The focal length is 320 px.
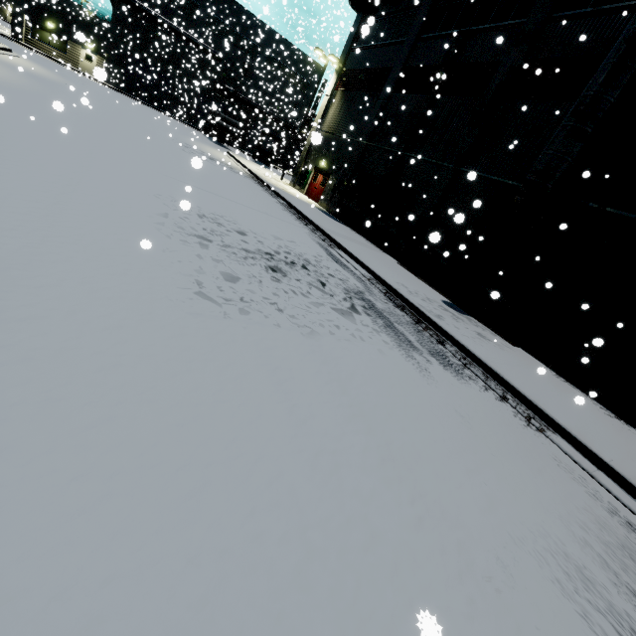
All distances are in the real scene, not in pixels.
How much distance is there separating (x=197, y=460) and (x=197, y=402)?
2.04ft

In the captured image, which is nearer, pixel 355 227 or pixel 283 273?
pixel 283 273

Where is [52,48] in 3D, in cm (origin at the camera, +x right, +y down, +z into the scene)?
(-2934, -2977, 3509)

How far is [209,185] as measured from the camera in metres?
12.8

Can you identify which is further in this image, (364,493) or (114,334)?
(114,334)

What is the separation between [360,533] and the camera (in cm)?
261

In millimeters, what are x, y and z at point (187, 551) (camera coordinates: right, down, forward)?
(-813, 1451, 1979)

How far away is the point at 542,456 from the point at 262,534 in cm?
514

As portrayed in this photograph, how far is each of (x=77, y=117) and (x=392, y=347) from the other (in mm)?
15309

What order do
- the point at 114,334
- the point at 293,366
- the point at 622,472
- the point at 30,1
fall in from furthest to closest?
the point at 30,1 > the point at 622,472 > the point at 293,366 > the point at 114,334

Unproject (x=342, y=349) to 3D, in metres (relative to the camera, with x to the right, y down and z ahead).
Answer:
(0.41, 0.53, 5.38)

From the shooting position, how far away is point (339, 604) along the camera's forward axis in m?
2.09

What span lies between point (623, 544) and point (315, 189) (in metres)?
25.3

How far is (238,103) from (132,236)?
49.3m

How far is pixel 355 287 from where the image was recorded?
926 cm

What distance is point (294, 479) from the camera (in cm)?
276

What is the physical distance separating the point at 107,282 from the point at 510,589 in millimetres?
5321

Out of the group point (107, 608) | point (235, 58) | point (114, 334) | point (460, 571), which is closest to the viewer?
point (107, 608)

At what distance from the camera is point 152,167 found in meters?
11.0

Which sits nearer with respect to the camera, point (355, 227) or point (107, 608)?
point (107, 608)

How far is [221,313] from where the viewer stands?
4629 mm

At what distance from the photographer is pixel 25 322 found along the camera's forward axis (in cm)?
293

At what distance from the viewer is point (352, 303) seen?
780 centimetres
